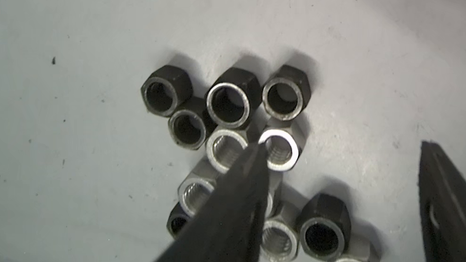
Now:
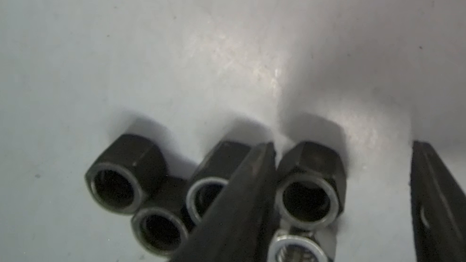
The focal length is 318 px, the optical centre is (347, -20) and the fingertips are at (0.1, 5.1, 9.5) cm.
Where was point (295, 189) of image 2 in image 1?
[275, 89]
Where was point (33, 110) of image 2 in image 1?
[107, 50]
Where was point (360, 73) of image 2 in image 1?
[319, 17]
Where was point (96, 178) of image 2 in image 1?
[148, 88]
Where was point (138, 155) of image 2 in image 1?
[175, 75]
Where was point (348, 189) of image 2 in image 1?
[311, 100]
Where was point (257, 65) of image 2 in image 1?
[255, 14]
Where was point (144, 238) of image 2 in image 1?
[175, 133]
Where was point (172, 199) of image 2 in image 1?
[197, 104]
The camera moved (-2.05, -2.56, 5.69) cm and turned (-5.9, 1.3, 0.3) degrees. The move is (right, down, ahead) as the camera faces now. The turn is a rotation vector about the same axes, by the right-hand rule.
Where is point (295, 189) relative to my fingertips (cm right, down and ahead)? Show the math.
Match in image 1: (275, 89)
Lens distortion: small
With the camera's turn undone = (275, 89) rotated by (5.9, -1.3, -0.3) degrees = (270, 54)
Disparity in y = 54 - 189 = -135 px
Pixels from centre = 54 - (-20) = 74 px
Depth = (focal length × move down - pixels from centre × move ahead) / disparity = (318 × (-2.56) - 74 × 5.69) / (-135) = (-814.08 - 421.06) / (-135) = -1235.14 / (-135) = 9.1 cm
Right of the camera ≈ -1.5 cm
Down from the camera ≈ 5.6 cm
Offset = (right, down, depth) - fingertips = (-1.5, 5.6, 9.1) - (0.1, 5.1, 9.5) = (-1.6, 0.5, -0.4) cm
Between the fingers? yes
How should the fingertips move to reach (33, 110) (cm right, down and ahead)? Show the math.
Match in image 1: (107, 50)
Lens distortion: small
With the camera's turn undone = (107, 50) rotated by (5.9, -1.3, -0.3) degrees = (100, 18)
Disparity in y = 18 - 110 = -92 px
Pixels from centre = 18 - (-20) = 38 px
Depth = (focal length × move down - pixels from centre × move ahead) / disparity = (318 × (-2.56) - 38 × 5.69) / (-92) = (-814.08 - 216.22) / (-92) = -1030.3 / (-92) = 11.2 cm
Right of the camera ≈ -11.1 cm
Down from the camera ≈ 4.3 cm
Offset = (right, down, depth) - fingertips = (-11.1, 4.3, 11.2) - (0.1, 5.1, 9.5) = (-11.2, -0.8, 1.7) cm
Between the fingers? no
